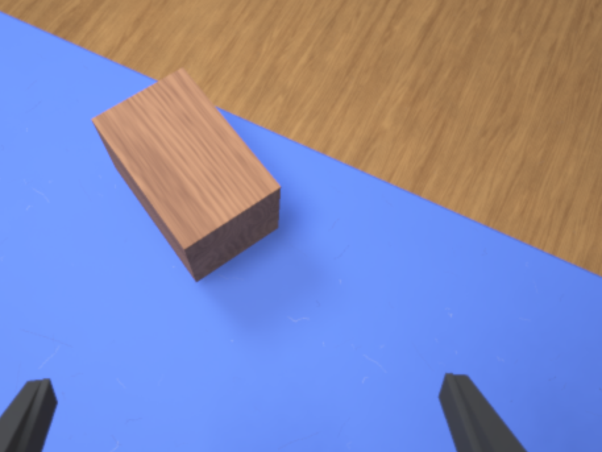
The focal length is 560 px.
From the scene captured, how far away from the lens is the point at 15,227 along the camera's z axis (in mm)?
236

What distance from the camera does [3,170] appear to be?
24.7 centimetres

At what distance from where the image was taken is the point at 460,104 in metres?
1.074

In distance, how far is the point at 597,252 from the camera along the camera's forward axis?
0.969 m

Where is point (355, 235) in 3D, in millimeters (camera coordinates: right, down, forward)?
(23, 4, 245)

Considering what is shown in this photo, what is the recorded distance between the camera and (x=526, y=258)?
0.246m

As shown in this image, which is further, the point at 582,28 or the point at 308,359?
the point at 582,28

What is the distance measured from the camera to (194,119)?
218 millimetres

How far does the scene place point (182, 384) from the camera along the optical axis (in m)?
0.215

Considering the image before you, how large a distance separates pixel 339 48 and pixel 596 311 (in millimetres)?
955

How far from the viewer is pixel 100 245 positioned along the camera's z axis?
23.6cm

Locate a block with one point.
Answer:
[190, 173]

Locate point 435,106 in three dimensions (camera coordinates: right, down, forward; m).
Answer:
(0.248, -0.222, 1.069)

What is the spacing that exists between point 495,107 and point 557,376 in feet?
3.054

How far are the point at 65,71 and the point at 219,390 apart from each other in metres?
0.173

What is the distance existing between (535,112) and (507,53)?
0.140 m
